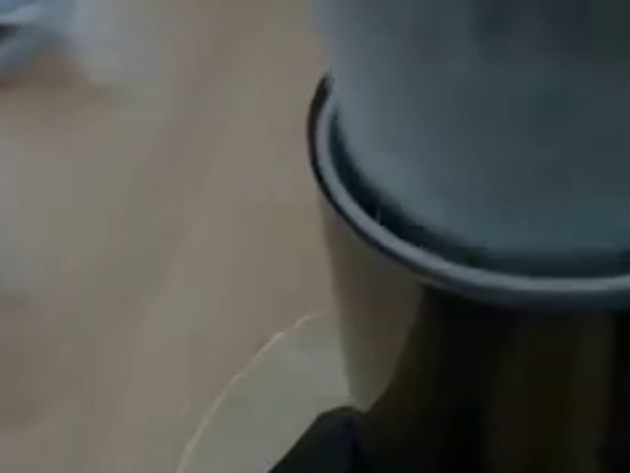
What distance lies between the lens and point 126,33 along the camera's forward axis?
0.694 ft

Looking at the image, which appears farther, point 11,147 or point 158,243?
point 11,147

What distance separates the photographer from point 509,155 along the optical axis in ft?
0.200

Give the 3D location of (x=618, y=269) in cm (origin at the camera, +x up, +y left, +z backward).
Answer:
(-0.2, -2.3, -6.4)

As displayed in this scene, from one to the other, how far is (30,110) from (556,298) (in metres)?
0.156

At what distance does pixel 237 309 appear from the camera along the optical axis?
0.143m

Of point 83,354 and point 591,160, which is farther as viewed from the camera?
point 83,354

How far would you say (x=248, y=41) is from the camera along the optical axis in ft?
0.662

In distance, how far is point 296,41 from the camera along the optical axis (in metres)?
0.200

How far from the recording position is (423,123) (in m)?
0.062

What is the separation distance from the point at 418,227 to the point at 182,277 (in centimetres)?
8.8

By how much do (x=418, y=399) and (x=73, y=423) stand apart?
73 mm

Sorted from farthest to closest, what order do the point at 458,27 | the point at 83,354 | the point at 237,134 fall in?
1. the point at 237,134
2. the point at 83,354
3. the point at 458,27

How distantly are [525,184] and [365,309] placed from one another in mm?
19

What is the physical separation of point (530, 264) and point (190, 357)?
3.23 inches

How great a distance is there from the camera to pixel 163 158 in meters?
0.175

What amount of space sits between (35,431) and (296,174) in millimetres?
65

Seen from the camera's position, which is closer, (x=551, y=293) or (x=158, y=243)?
(x=551, y=293)

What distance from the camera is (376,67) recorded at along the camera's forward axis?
0.204 ft

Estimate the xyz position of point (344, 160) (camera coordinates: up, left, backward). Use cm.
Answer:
(0.6, -0.3, -7.0)

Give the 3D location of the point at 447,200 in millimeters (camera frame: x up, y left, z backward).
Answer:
(3, -10, -65)

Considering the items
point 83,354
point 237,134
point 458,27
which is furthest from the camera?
point 237,134

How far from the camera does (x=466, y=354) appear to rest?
0.068 m
